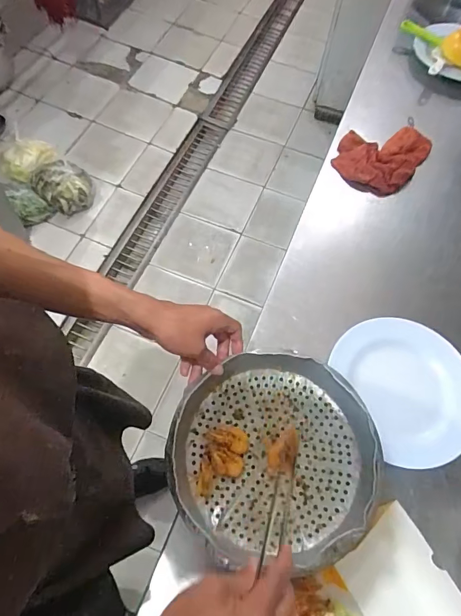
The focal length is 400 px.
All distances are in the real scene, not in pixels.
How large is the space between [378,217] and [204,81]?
1.795 m

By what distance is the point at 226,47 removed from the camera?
227.4cm

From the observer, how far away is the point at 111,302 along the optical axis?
17.11 inches

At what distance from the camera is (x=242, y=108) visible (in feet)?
7.042

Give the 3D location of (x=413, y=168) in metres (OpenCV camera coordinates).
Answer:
(0.364, -0.276, 0.802)

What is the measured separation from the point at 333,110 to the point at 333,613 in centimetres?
211.7

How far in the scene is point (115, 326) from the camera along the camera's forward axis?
1510mm

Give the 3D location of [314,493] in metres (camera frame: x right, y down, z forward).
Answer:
(0.105, 0.231, 0.501)

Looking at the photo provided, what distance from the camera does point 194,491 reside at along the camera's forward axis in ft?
1.595

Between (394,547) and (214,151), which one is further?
(214,151)

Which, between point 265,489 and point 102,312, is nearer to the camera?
point 102,312

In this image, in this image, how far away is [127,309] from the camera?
17.29 inches

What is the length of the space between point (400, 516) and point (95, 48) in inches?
100.70

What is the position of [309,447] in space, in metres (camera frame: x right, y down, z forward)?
(0.103, 0.182, 0.529)

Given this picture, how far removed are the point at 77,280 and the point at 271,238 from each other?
1416 mm

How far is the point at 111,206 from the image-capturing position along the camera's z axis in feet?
5.903

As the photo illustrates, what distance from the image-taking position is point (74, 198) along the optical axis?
170.0 cm

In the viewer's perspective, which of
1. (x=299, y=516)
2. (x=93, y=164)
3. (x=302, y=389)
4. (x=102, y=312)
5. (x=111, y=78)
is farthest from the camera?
(x=111, y=78)

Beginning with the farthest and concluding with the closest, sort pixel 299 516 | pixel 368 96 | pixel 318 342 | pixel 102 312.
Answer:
pixel 368 96 > pixel 318 342 > pixel 299 516 > pixel 102 312

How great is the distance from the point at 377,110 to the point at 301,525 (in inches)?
33.57

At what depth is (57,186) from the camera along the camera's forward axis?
1669 mm

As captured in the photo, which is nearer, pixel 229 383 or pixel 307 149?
pixel 229 383

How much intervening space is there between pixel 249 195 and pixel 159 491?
1320 millimetres
